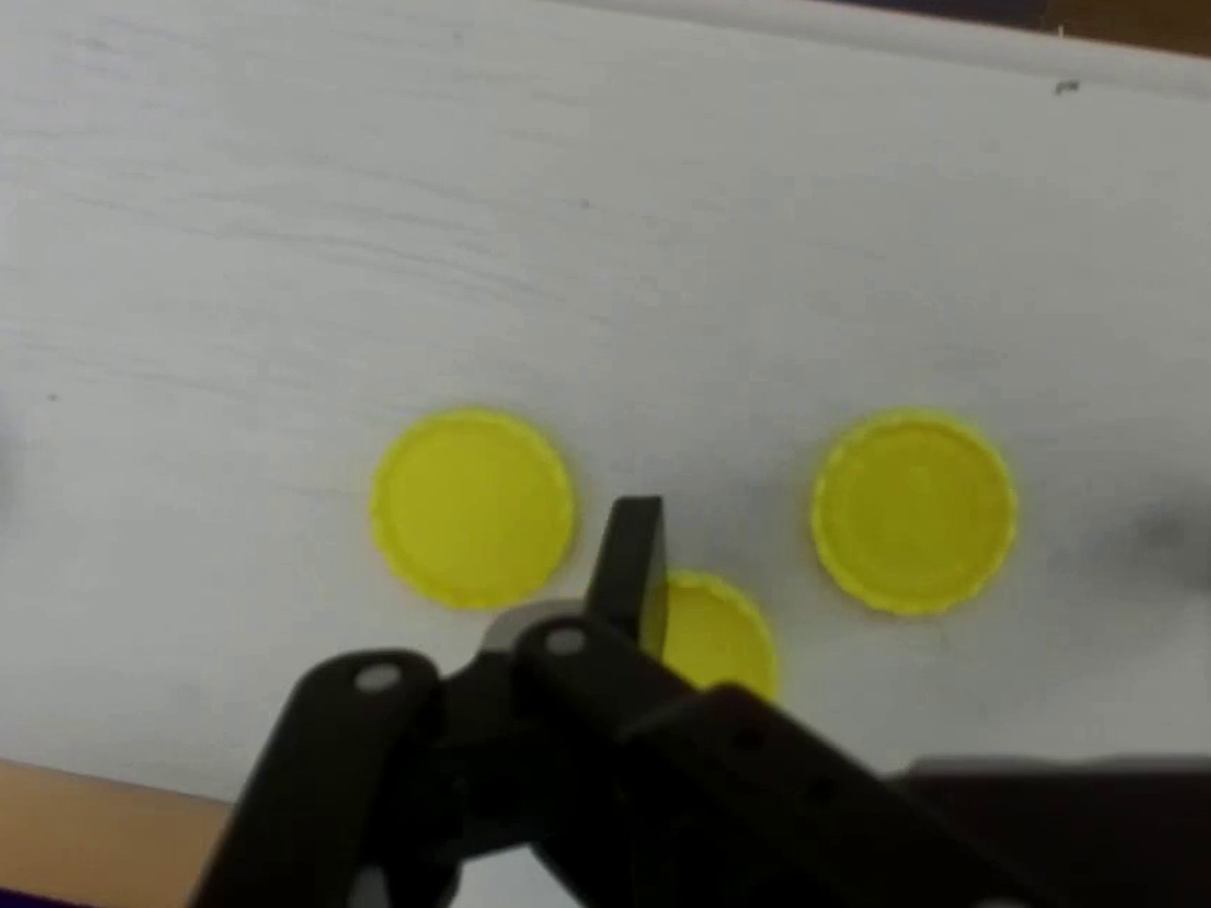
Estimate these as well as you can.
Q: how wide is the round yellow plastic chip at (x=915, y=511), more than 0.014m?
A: Yes
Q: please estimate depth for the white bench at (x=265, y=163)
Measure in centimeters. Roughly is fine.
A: 16cm
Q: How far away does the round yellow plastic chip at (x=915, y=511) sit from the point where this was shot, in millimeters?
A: 163mm
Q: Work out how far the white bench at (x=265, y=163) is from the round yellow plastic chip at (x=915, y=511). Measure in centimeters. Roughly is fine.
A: 11cm
